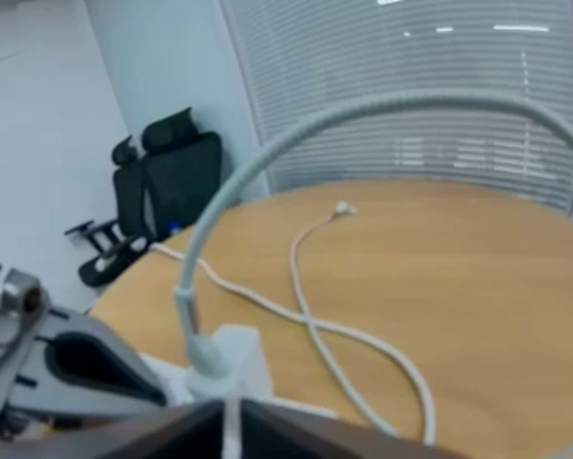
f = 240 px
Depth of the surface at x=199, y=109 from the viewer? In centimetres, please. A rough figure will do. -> 114
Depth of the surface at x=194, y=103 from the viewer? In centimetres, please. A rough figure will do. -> 113
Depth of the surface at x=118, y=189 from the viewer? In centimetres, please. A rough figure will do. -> 154
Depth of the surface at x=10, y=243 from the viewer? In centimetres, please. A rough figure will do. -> 101
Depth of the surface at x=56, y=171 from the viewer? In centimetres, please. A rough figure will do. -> 126
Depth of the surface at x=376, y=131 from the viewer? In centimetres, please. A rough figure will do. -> 79
